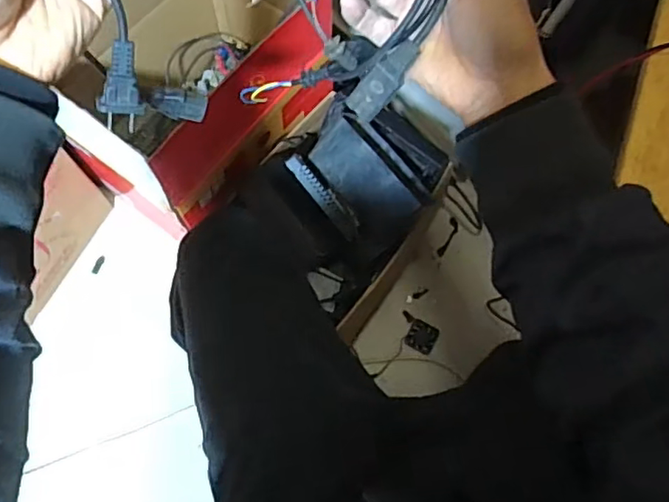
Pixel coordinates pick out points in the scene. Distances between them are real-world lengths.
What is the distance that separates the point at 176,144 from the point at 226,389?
31.6cm

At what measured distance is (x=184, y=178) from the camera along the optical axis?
805 millimetres

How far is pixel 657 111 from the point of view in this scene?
0.565m

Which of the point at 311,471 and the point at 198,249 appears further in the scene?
the point at 198,249

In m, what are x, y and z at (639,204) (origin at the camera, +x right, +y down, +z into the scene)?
(0.186, -0.029, 0.344)

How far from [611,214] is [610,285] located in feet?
0.140

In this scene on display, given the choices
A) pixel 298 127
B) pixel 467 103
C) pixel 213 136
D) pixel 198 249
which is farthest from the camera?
pixel 298 127

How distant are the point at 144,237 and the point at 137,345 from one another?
20.6 cm

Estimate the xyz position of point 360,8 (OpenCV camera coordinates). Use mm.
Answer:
(17, -155, 352)

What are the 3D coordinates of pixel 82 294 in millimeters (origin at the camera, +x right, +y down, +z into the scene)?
(-461, 74, 1093)

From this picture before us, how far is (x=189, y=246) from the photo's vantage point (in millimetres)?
692

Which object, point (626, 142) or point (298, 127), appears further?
point (298, 127)

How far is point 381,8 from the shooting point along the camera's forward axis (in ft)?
1.198

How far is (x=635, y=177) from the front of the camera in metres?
0.559

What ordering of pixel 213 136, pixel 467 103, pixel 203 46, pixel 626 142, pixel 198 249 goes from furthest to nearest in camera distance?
pixel 203 46 → pixel 213 136 → pixel 198 249 → pixel 626 142 → pixel 467 103

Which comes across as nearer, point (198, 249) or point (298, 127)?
point (198, 249)

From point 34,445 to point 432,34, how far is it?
1.031 m

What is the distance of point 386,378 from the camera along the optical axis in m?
1.032

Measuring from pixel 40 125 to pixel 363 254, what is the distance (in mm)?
614

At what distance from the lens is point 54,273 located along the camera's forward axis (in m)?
1.052

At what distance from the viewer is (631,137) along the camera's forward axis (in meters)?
0.562

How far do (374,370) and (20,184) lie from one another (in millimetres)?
813

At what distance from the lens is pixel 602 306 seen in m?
0.326
